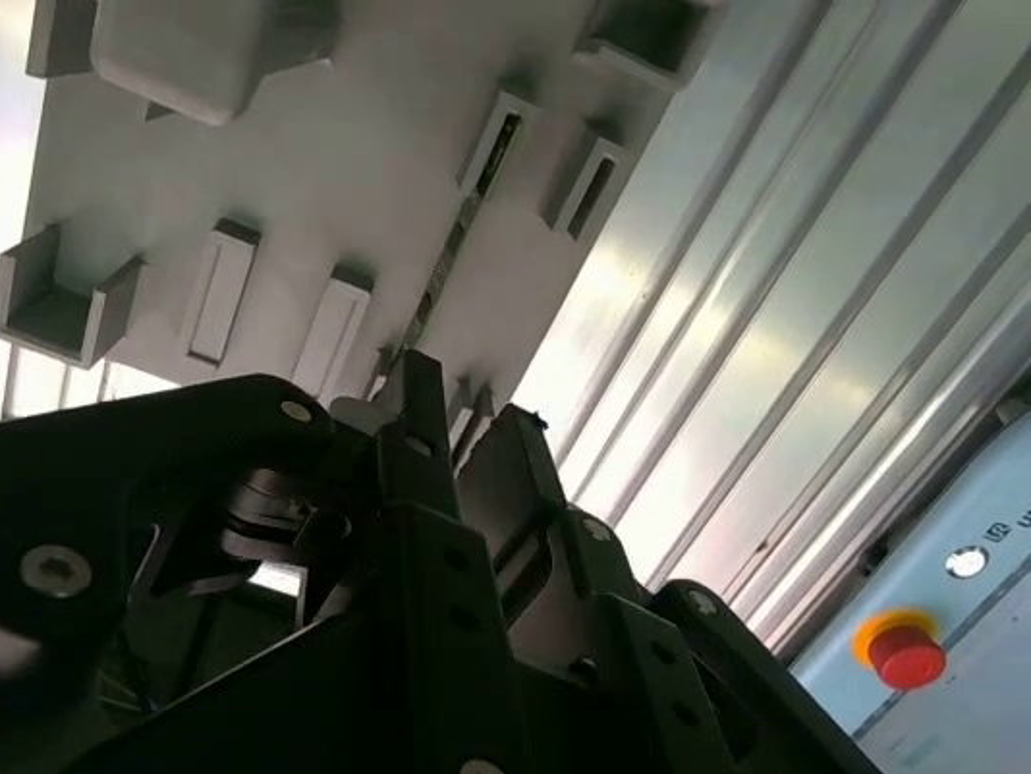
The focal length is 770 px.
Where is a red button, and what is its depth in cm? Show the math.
Position in the image: (908, 661)
Edges: (882, 631), (928, 683)
Apparent span = sqrt((928 - 882)^2 + (683 - 631)^2) = 69 px
Physical span: about 3.0 cm
Distance = focal length * physical span / apparent span = 770 * 3.0 / 69 = 33.5 cm
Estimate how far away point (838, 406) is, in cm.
33.5
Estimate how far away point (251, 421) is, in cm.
10.7
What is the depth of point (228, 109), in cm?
14.8
